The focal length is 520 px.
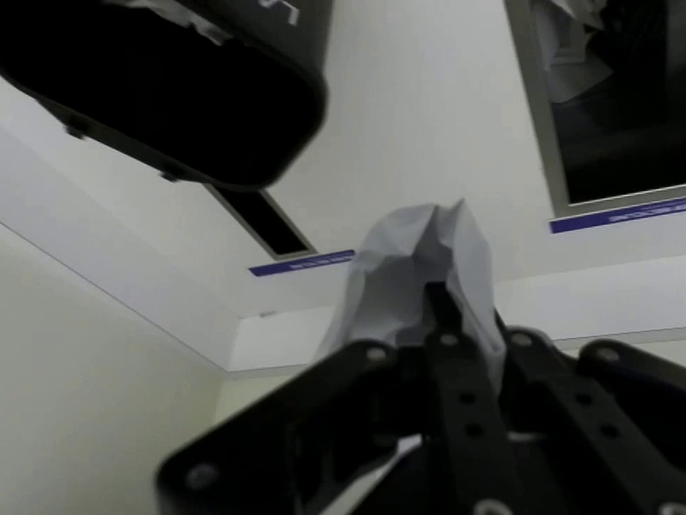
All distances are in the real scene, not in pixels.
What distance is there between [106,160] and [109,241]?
0.144m

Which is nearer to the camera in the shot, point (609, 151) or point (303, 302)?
point (609, 151)

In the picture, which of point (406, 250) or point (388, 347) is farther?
point (406, 250)

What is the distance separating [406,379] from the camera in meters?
0.122

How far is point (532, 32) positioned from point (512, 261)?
0.335 m

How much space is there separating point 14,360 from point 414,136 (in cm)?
54.7

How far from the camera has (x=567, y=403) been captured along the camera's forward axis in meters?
0.095

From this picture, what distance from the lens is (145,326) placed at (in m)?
0.795

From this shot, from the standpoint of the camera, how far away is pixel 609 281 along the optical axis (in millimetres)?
675

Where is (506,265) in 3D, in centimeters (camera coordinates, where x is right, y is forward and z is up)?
(22.3, 70.7, -1.0)

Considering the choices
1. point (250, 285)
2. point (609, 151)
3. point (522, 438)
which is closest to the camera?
point (522, 438)

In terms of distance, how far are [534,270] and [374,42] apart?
40.0 centimetres

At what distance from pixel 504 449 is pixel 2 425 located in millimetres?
710

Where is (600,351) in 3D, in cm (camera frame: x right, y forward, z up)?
(6.0, 12.0, -2.2)

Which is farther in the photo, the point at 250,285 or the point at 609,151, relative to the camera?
the point at 250,285

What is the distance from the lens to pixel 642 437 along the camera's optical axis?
8.6 centimetres

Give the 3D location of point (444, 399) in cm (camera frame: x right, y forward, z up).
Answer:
(1.9, 9.6, -2.6)

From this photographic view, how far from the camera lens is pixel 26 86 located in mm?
328

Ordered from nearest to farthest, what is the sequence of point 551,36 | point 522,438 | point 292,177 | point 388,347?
point 522,438, point 388,347, point 551,36, point 292,177

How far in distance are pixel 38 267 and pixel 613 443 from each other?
2.441 feet

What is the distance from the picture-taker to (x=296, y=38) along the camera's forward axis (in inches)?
11.89

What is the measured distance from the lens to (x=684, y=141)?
50.1 centimetres

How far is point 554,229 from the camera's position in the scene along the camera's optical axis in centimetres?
63.3
